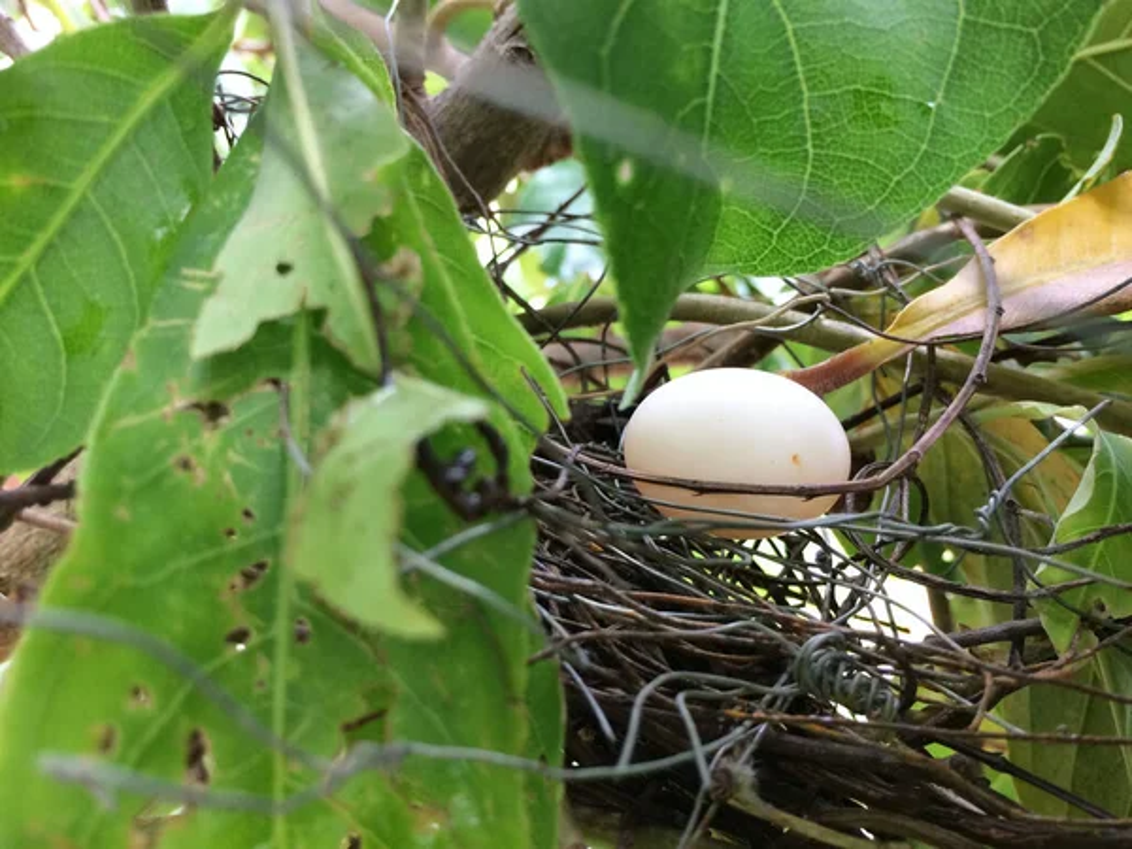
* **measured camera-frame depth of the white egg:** 0.19 meters
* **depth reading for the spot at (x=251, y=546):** 0.14 meters
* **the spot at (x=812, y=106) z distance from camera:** 0.16 meters
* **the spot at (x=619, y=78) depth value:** 0.14 meters
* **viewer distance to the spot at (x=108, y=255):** 0.16 meters
